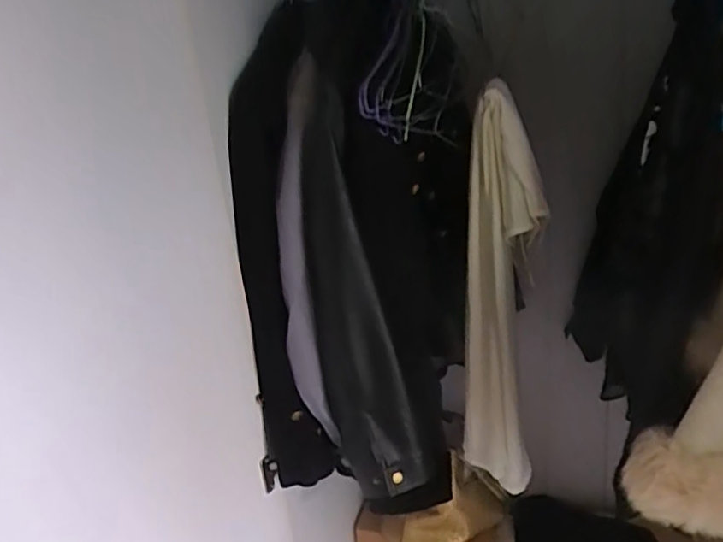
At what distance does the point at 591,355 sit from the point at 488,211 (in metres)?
0.490

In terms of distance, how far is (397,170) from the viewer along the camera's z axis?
0.868 m

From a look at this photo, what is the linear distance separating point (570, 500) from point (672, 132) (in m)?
0.966

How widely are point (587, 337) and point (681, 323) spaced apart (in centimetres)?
46.9

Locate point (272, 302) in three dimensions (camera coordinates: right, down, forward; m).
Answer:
(-0.118, 0.041, 0.824)

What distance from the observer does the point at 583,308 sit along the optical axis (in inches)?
46.09

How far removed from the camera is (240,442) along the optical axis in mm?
883

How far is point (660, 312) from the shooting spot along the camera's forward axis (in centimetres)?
75.5

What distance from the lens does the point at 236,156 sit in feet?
2.106

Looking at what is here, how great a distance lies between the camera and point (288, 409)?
2.861ft

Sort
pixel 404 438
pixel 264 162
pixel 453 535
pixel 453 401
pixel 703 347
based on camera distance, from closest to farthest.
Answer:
1. pixel 264 162
2. pixel 703 347
3. pixel 404 438
4. pixel 453 535
5. pixel 453 401

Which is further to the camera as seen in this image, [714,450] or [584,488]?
[584,488]

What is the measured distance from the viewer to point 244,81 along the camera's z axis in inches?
32.19

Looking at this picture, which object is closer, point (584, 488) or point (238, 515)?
point (238, 515)

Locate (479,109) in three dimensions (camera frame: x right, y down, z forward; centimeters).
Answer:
(15.3, -20.9, 80.3)

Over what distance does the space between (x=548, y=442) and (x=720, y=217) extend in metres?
0.812

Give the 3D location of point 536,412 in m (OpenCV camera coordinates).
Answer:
(0.385, 0.312, 1.370)

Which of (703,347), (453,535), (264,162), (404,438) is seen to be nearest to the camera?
(264,162)

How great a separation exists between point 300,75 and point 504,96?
27.9 centimetres

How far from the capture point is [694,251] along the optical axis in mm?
723

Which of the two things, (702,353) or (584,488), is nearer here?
(702,353)

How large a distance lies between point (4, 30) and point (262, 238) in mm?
547

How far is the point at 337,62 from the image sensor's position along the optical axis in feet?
2.538
